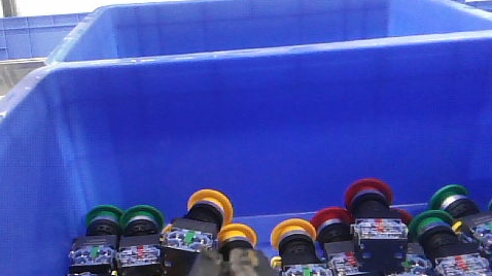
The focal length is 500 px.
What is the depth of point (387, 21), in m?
0.727
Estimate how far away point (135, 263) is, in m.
0.387
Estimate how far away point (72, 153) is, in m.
0.431
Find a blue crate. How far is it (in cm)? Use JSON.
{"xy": [168, 28], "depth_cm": 72.4}
